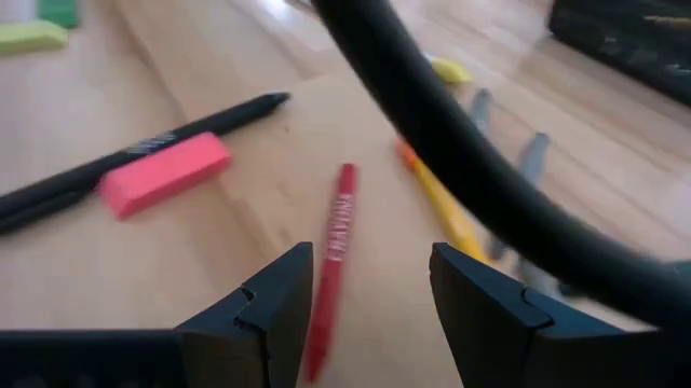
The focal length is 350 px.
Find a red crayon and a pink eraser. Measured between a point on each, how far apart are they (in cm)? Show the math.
Red crayon: at (337, 250), depth: about 13.2 cm
Pink eraser: at (163, 171), depth: about 14.2 cm
Offset in the image plane: about 7.7 cm
Depth offset = 14.2 - 13.2 = 1.0 cm
Distance = sqrt(offset in the image plane^2 + depth offset^2) = sqrt(7.7^2 + 1.0^2) = 7.8 cm
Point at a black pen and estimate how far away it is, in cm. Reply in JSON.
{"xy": [129, 151], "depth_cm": 14.5}
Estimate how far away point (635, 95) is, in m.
0.235
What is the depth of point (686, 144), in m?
0.202
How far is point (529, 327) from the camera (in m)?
0.060
